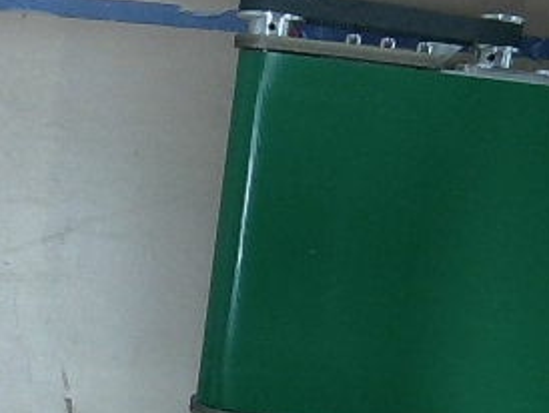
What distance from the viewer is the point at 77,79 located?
43.6cm

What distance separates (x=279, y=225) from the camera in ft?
1.253

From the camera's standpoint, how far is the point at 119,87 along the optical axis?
439 mm

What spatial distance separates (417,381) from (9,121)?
0.728 feet

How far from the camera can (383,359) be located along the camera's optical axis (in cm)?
39.0

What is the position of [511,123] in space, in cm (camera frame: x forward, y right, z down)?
(38.7, 9.4, -3.3)

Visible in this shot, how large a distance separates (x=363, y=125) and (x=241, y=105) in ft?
0.162

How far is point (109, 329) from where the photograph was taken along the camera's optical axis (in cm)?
45.2

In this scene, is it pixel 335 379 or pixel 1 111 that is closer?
pixel 335 379

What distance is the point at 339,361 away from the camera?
389 mm

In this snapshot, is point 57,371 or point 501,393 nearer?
point 501,393

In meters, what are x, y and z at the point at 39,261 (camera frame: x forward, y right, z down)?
(0.444, -0.115, 0.027)

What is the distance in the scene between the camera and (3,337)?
44.7 cm

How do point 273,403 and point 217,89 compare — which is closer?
point 273,403

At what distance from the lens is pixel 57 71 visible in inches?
17.12

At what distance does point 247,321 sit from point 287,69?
0.103 meters

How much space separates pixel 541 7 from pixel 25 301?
0.282 m

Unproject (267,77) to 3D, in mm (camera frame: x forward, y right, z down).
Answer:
(374, -3, -51)

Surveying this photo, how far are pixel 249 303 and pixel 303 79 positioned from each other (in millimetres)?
93

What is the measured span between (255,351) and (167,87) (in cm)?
13.6

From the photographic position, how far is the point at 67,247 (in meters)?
0.445
